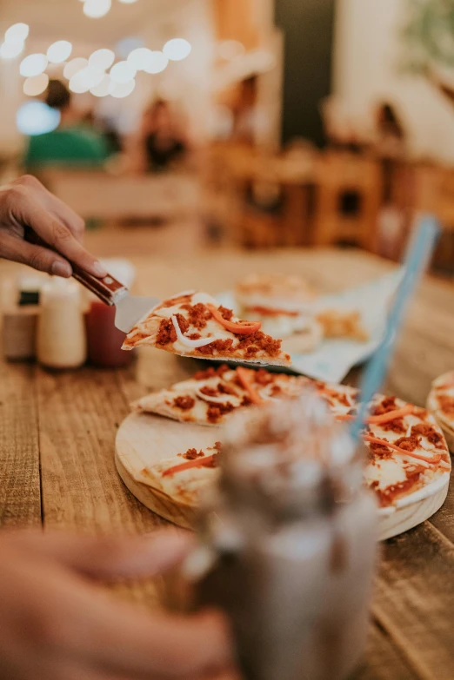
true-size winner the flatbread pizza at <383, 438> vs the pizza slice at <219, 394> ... the flatbread pizza
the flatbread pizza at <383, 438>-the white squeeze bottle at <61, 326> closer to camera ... the flatbread pizza
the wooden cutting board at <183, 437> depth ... 85.3 centimetres
